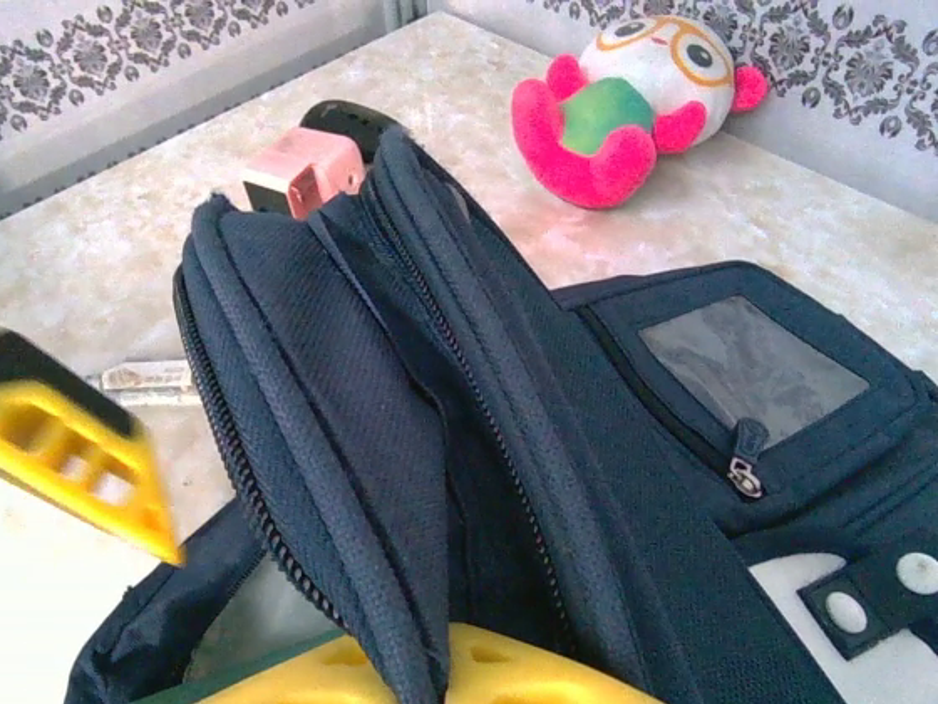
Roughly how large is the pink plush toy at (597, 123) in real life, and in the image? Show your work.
True span ≈ 17.5 cm
Opposite edges: (533, 170), (717, 37)
Apparent span = sqrt((717 - 533)^2 + (170 - 37)^2) = 227 px
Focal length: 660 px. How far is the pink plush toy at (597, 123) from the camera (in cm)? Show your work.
Distance = focal length * true span / apparent span = 660 * 17.5 / 227 = 50.9 cm
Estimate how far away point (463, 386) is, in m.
0.10
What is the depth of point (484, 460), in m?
0.10
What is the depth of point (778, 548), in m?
0.28
